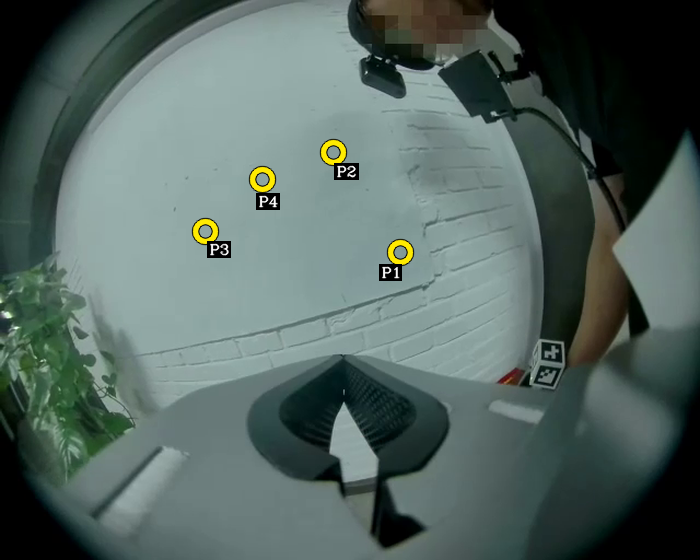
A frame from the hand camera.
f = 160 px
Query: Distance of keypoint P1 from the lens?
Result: 34.8 centimeters.
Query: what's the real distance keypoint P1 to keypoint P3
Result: 47.6 centimeters.
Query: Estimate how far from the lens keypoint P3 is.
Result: 32.6 centimeters.
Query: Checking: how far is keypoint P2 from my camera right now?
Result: 31.9 centimeters.
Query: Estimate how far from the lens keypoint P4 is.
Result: 32.0 centimeters.
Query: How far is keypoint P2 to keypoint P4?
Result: 17.3 centimeters.
